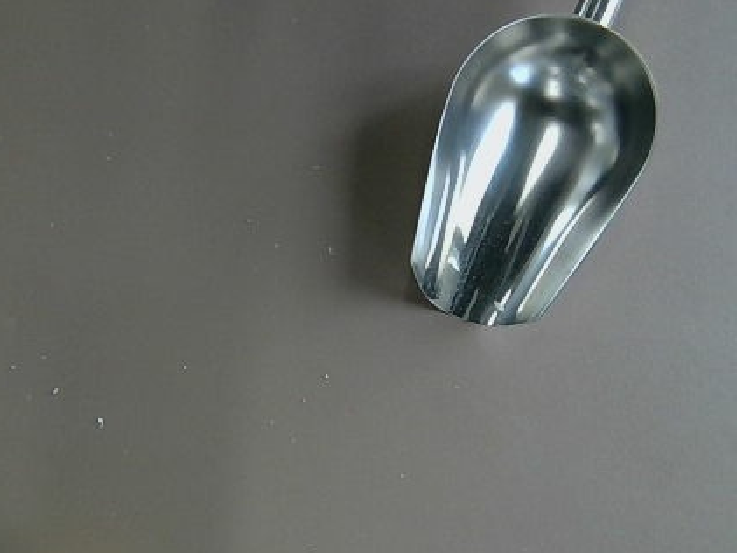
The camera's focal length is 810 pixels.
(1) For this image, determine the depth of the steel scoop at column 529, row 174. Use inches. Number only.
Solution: 15.8
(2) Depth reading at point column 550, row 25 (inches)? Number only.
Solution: 14.9
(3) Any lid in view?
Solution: No
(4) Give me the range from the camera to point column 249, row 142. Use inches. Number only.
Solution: 16.4
